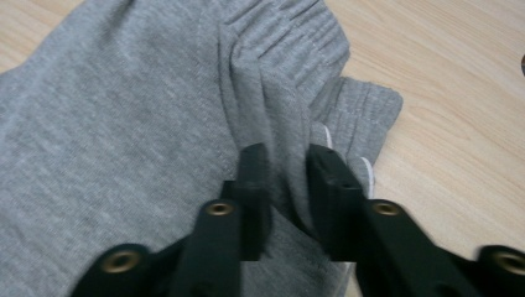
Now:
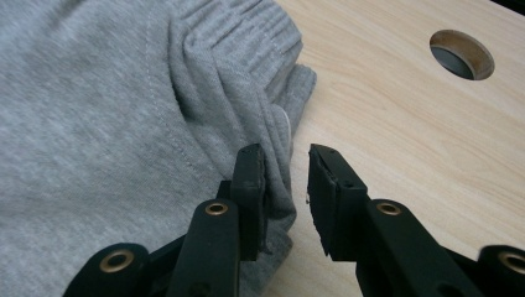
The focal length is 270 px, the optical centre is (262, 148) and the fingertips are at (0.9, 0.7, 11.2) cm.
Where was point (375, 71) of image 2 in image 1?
[458, 94]
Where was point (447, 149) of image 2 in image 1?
out of view
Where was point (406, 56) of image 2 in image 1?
[493, 78]
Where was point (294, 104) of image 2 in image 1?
[379, 133]
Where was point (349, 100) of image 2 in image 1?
[429, 128]
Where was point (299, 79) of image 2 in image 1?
[386, 106]
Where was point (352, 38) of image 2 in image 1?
[432, 56]
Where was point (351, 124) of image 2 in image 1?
[431, 155]
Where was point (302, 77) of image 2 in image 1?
[390, 103]
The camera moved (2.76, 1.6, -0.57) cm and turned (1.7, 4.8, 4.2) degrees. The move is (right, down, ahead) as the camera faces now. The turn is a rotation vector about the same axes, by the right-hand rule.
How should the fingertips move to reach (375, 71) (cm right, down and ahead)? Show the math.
Match in image 1: (458, 94)
Lens distortion: small
Without the rotation = (458, 94) rotated by (-1.7, -4.8, -4.2) degrees = (421, 92)
Parallax in x = 421 - 375 = 46 px
Pixels from centre = 421 - 262 = 159 px
Depth = (focal length * move right - pixels from centre * move ahead) / parallax = (270 * 2.76 - 159 * (-0.57)) / 46 = (745.2 - (-90.63)) / 46 = 835.83 / 46 = 18.2 cm
Right of the camera = (x - centre x) * depth / focal length = (375 - 262) * 18.2 / 270 = 7.6 cm
Down from the camera = (y - centre y) * depth / focal length = (71 - 148) * 18.2 / 270 = -5.2 cm
From the fingertips = (right, down, depth) - fingertips = (7.6, -5.2, 18.2) - (0.9, 0.7, 11.2) = (6.7, -5.9, 7.0) cm
If I closed now, would that point be between the fingertips? no
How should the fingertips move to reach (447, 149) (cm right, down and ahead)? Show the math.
Match in image 1: out of view, so can't triangulate
Depth by eye ≈ 16.1 cm
Right of the camera ≈ 11.2 cm
Down from the camera ≈ 0.1 cm
From the fingertips = (right, down, depth) - fingertips = (11.2, 0.1, 16.1) - (0.9, 0.7, 11.2) = (10.3, -0.6, 4.9) cm
If I closed now, would that point be between the fingertips? no
